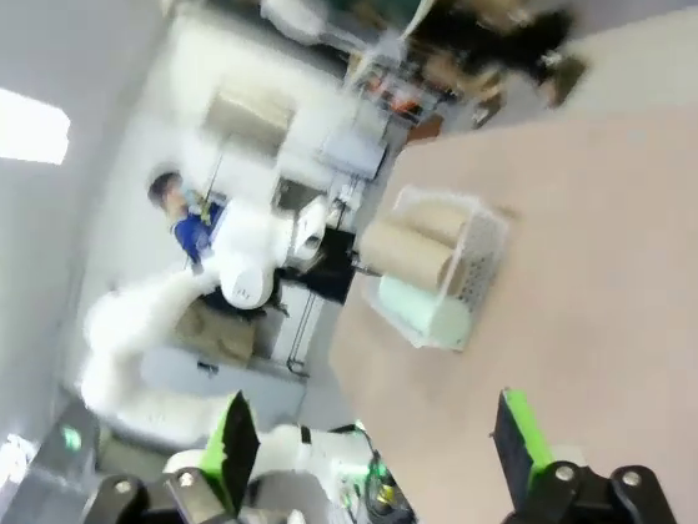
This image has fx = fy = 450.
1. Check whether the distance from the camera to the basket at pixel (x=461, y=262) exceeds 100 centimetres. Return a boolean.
False
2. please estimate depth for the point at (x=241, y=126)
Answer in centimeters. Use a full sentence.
From the lens, the point at (x=241, y=126) is about 390 centimetres away.
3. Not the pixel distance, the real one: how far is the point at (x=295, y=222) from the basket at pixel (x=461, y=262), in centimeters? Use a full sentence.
Between the point at (x=295, y=222) and the basket at pixel (x=461, y=262), the distance is 31 centimetres.
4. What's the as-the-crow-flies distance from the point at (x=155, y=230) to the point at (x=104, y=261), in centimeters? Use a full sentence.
In the real scene, the point at (x=155, y=230) and the point at (x=104, y=261) are separated by 59 centimetres, point to point.
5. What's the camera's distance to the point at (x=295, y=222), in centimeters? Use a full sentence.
The camera sees the point at (x=295, y=222) at a depth of 77 centimetres.
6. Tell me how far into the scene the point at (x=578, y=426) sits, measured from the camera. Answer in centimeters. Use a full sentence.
The camera is separated from the point at (x=578, y=426) by 38 centimetres.
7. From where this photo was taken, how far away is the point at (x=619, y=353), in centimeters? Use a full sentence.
The distance from the camera to the point at (x=619, y=353) is 36 centimetres.
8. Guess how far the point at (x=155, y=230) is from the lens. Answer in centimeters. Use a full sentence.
Measured from the camera, the point at (x=155, y=230) is 386 centimetres away.
